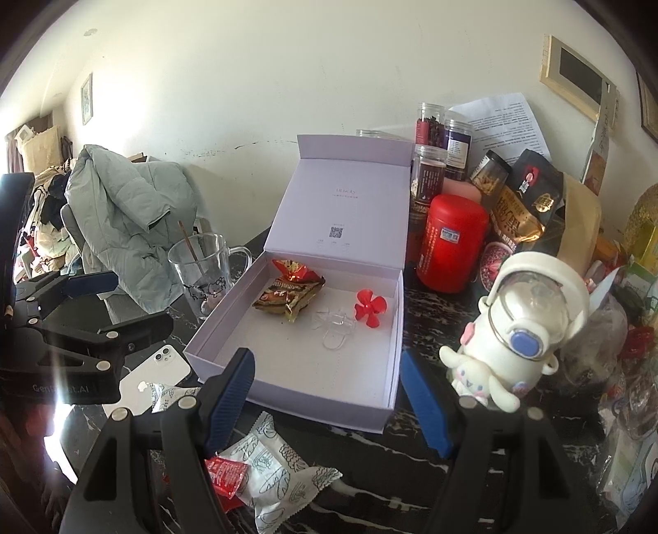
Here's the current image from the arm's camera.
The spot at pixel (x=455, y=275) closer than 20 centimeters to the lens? no
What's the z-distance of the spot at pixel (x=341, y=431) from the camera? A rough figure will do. approx. 23 centimeters
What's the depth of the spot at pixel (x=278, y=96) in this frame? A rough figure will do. approx. 53 centimeters
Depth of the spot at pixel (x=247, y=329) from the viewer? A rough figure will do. approx. 34 centimeters
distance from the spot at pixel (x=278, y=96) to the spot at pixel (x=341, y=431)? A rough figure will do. approx. 74 centimeters
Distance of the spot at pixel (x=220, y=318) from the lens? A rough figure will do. approx. 30 centimeters
